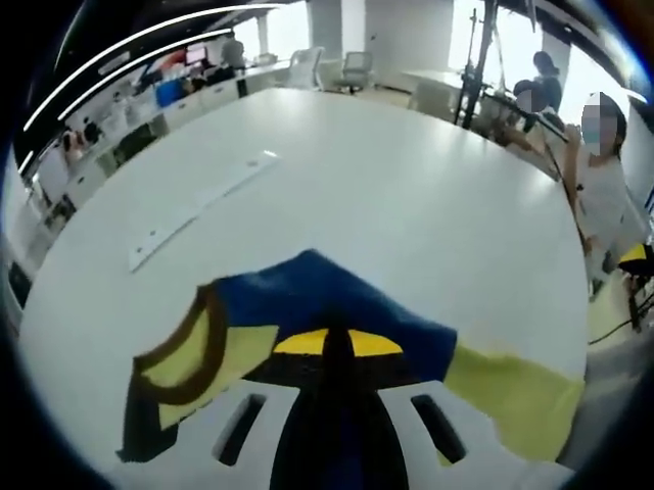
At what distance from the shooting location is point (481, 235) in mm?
224

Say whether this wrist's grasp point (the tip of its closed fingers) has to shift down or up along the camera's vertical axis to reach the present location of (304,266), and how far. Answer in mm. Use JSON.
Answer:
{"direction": "up", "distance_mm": 25}

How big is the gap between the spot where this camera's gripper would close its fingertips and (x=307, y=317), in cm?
4.8

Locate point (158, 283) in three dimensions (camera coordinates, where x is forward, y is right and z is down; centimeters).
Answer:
(18.6, -20.5, 5.1)

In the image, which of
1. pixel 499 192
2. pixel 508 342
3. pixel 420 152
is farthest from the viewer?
pixel 420 152

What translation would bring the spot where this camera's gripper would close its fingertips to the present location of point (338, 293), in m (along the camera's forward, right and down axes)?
(0.053, 0.005, -0.005)

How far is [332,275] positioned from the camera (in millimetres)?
191

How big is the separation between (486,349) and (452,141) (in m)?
0.428

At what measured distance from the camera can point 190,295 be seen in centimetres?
18.0

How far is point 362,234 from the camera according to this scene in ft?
0.747

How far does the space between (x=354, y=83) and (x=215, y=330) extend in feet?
11.401

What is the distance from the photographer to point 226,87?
1544 millimetres

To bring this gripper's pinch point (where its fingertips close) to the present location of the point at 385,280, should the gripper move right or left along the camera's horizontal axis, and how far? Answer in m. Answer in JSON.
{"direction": "right", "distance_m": 0.049}

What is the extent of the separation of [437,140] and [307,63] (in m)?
2.053

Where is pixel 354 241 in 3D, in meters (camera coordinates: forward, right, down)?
(0.222, 0.019, 0.002)

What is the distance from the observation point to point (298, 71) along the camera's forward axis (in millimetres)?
1648

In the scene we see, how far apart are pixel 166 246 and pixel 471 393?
0.369 meters

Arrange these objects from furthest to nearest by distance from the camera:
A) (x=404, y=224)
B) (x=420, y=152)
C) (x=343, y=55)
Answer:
(x=343, y=55)
(x=420, y=152)
(x=404, y=224)

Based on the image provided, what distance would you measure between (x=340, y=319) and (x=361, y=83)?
135.30 inches

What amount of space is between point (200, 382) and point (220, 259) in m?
0.129

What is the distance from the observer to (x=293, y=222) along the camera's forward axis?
0.792ft

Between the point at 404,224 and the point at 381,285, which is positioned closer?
the point at 381,285

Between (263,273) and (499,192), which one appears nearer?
(263,273)

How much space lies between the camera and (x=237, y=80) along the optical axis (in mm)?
1593

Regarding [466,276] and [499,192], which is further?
[499,192]

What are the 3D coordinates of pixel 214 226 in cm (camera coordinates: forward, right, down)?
(24.1, -15.2, -1.7)

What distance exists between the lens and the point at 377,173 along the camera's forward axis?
0.302 metres
